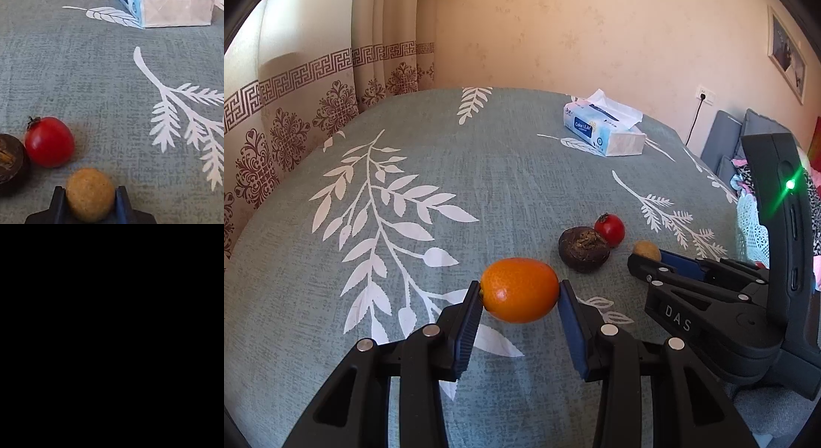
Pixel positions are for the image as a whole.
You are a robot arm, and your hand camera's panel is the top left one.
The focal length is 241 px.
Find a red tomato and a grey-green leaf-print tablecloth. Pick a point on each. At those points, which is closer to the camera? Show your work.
Red tomato: pixel (49, 142), depth ≈ 13.2 cm
Grey-green leaf-print tablecloth: pixel (51, 54), depth ≈ 21.3 cm
Compare the depths: 13.2 < 21.3
Answer: red tomato
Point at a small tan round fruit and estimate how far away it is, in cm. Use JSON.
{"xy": [90, 195], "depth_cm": 11.2}
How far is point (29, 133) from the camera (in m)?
0.135
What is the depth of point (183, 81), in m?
0.181
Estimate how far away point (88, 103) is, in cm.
17.4
